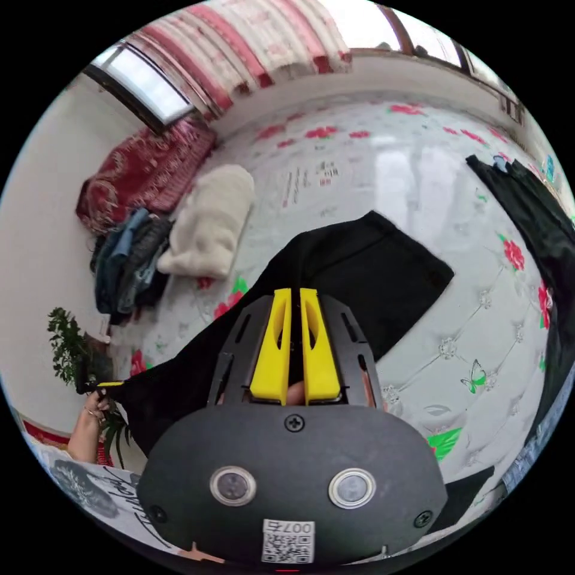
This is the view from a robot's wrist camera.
Q1. Estimate how far from the lens the surface at (315, 155) is.
1) 18 inches
2) 33 inches
3) 61 inches
A1. 1)

Q2. Of the surface at (400, 410) and the surface at (369, 159), which lies nearer to the camera?
1) the surface at (400, 410)
2) the surface at (369, 159)
A2. 1)

Q3. Between the surface at (163, 314) and the surface at (430, 299), what's closest to the camera?
1) the surface at (163, 314)
2) the surface at (430, 299)
A3. 2)

